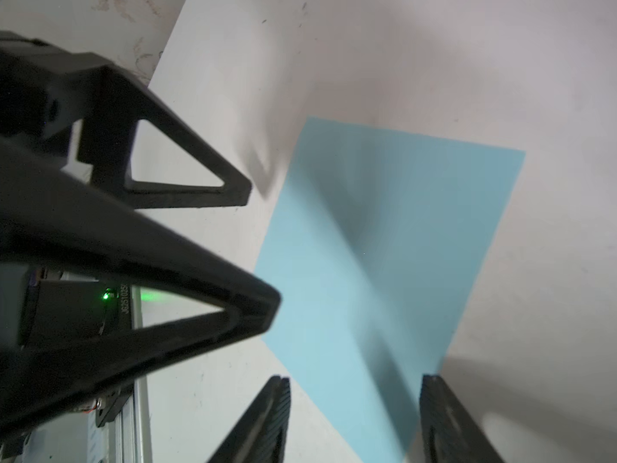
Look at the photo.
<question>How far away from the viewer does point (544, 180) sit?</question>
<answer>About 3.0 inches</answer>
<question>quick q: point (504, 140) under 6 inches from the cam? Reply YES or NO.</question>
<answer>YES</answer>
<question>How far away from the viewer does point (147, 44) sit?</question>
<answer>About 18.8 inches</answer>
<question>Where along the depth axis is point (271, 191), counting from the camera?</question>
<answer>About 7.0 inches</answer>
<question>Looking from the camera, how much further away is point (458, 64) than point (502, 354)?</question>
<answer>About 0.9 inches</answer>
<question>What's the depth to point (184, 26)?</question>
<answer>About 14.4 inches</answer>
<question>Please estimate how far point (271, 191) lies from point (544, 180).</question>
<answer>About 5.4 inches</answer>
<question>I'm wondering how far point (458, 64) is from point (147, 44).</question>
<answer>About 20.5 inches</answer>
